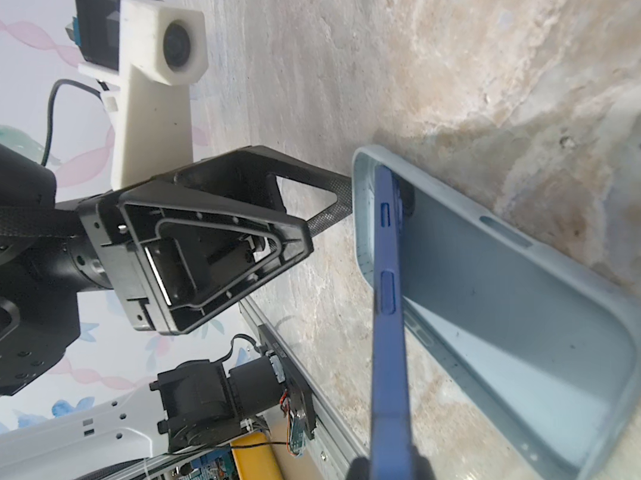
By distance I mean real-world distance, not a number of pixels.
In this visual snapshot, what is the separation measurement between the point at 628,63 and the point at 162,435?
0.50 metres

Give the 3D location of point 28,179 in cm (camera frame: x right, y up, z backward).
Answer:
(-14.8, 2.9, -24.1)

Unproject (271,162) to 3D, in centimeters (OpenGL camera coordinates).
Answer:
(-2.6, 4.1, -23.9)

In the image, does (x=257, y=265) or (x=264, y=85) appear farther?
(x=264, y=85)

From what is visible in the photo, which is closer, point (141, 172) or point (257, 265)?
point (257, 265)

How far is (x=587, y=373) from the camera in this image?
109 mm

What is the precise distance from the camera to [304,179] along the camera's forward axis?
0.23 m

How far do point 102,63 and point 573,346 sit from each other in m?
0.22

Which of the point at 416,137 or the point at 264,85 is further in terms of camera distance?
the point at 264,85

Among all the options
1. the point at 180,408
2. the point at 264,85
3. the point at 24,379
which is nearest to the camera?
the point at 24,379

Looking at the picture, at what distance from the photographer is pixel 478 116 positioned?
5.23 inches

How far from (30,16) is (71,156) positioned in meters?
0.18

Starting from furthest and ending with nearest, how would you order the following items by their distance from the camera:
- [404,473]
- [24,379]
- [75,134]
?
[75,134], [24,379], [404,473]

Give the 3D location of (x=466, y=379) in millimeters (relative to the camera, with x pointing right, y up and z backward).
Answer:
(64, -57, -164)

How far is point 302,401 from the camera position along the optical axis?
46.0 cm

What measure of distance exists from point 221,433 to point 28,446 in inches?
6.76

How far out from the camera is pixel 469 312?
15.7 cm

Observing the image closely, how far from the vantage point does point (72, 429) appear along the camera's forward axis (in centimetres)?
44.3

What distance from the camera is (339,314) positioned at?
1.019ft

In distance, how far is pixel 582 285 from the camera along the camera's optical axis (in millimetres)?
102

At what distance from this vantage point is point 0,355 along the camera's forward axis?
267 mm

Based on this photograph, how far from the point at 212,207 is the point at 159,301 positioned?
1.83 inches

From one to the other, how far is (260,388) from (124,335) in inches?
14.56
